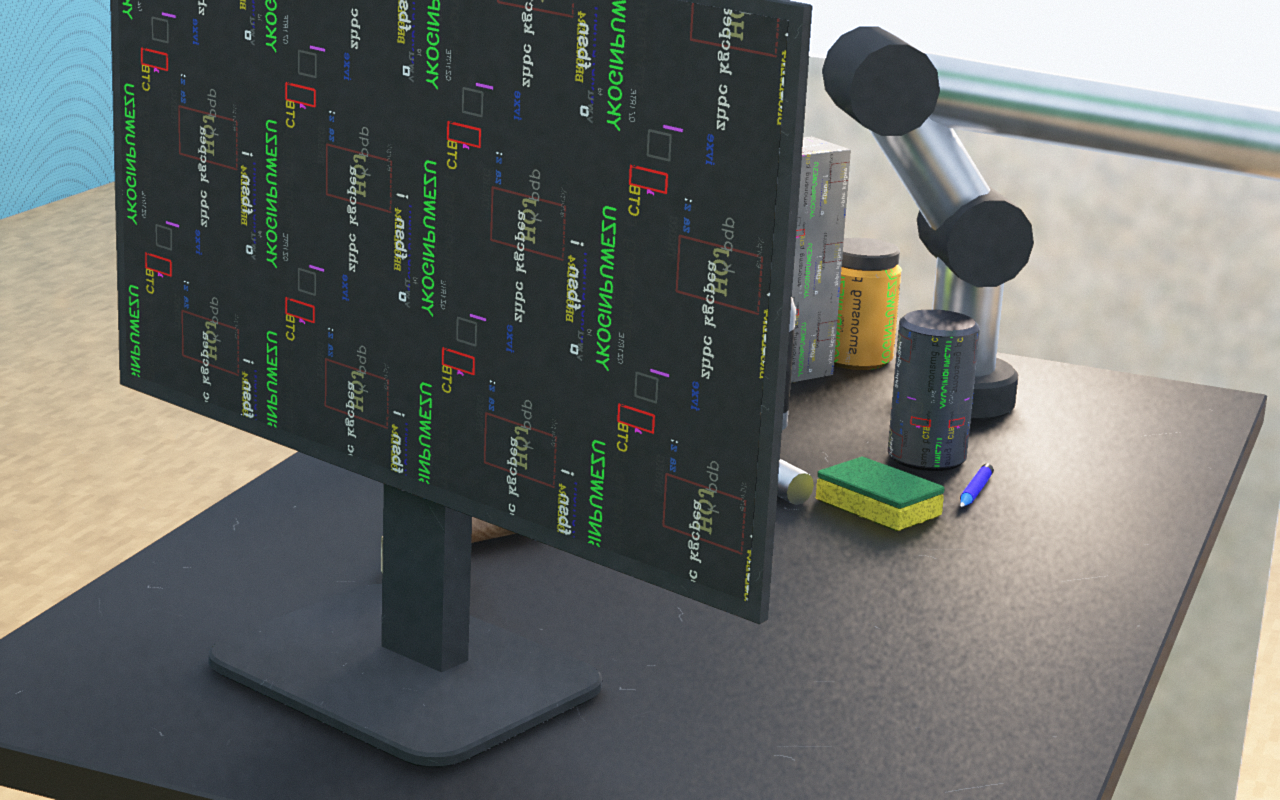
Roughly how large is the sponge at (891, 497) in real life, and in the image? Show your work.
Physical size ≈ 10.1 cm
Edge pixels: (818, 471), (939, 515)
Size in the image = √((939 − 818)² + (515 − 471)²) = 129 px
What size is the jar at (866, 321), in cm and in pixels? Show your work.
Physical size ≈ 12.1 cm
Edge pixels: (863, 369), (873, 239)
Size in the image = √((873 − 863)² + (369 − 239)²) = 130 px
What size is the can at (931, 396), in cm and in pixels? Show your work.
Physical size ≈ 13.2 cm
Edge pixels: (924, 470), (940, 310)
Size in the image = √((940 − 924)² + (470 − 310)²) = 161 px
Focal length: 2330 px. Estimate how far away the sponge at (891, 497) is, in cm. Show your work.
Distance from the camera = focal length × physical size ÷ size in the image = 2330 × 10.1 ÷ 129 = 182.4 cm
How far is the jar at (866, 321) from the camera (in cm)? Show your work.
Distance from the camera = focal length × physical size ÷ size in the image = 2330 × 12.1 ÷ 130 = 216.9 cm
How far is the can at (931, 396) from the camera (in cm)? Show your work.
Distance from the camera = focal length × physical size ÷ size in the image = 2330 × 13.2 ÷ 161 = 191.0 cm
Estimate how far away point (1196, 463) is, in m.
1.98
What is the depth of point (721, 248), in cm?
126.4
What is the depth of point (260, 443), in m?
4.54
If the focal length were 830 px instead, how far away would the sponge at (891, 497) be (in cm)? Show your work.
Distance from the camera = focal length × physical size ÷ size in the image = 830 × 10.1 ÷ 129 = 65.0 cm
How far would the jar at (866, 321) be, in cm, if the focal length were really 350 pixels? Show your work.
Distance from the camera = focal length × physical size ÷ size in the image = 350 × 12.1 ÷ 130 = 32.6 cm
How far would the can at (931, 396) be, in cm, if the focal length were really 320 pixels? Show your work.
Distance from the camera = focal length × physical size ÷ size in the image = 320 × 13.2 ÷ 161 = 26.2 cm
